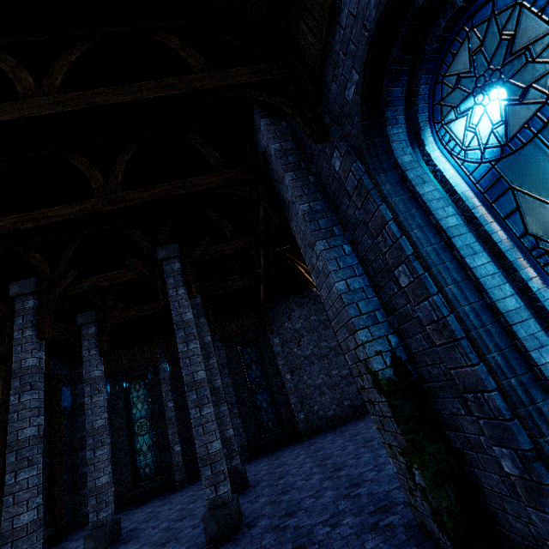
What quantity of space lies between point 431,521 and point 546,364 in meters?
2.71

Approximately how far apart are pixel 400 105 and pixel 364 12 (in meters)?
1.01

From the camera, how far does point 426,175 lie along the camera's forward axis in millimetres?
2734

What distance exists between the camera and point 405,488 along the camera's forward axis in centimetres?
379

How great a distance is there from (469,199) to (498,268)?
0.69 m

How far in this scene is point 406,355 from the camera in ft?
12.4

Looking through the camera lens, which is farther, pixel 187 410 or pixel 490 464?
pixel 187 410

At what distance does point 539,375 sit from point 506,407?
1.90 feet

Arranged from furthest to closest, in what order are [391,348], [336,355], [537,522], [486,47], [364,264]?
1. [336,355]
2. [364,264]
3. [391,348]
4. [537,522]
5. [486,47]

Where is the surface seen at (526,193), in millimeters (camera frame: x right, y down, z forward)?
(2005, -645, 2186)

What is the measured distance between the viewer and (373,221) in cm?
353

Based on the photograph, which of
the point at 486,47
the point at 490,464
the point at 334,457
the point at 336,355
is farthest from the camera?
the point at 336,355

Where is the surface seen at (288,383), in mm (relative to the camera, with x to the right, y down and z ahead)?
(734, 5630, 14242)

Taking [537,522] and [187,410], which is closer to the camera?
[537,522]

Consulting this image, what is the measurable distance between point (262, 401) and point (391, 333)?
39.7 feet

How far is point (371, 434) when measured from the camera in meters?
9.59

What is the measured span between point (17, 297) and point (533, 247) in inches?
421

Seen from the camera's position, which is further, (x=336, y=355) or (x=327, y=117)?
(x=336, y=355)

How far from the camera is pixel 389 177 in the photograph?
2850 mm

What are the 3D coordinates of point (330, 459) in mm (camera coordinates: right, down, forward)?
(1724, 5672, 8422)

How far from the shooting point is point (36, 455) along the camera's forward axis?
6281 mm

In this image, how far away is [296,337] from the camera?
50.3 feet

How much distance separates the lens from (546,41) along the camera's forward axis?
1.83 metres
